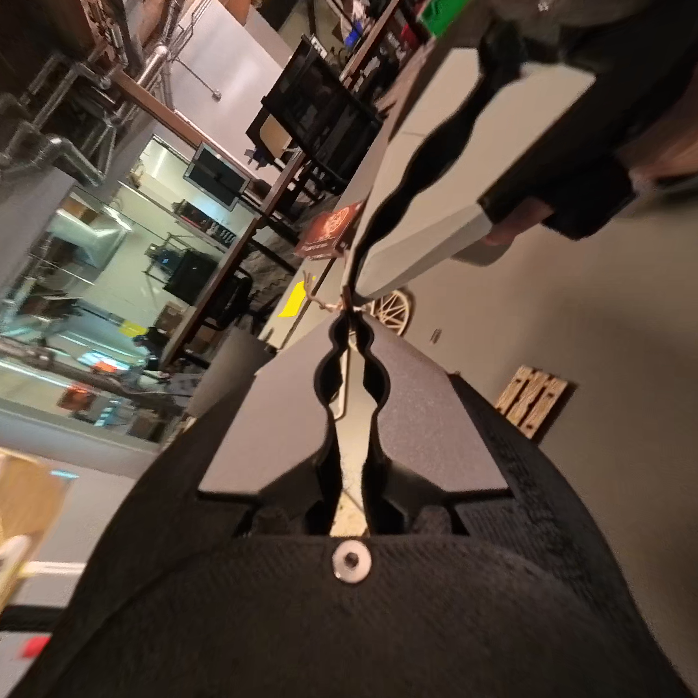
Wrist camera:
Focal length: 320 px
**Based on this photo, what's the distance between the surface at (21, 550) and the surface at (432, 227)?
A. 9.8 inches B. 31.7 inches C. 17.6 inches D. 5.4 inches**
C

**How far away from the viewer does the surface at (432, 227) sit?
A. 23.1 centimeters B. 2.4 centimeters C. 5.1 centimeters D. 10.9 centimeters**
D

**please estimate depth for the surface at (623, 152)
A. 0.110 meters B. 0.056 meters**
A

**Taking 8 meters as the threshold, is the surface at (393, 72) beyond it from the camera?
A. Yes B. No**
B

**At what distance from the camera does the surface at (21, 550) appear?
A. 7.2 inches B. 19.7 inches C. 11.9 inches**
C

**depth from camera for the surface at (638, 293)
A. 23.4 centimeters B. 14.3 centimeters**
B

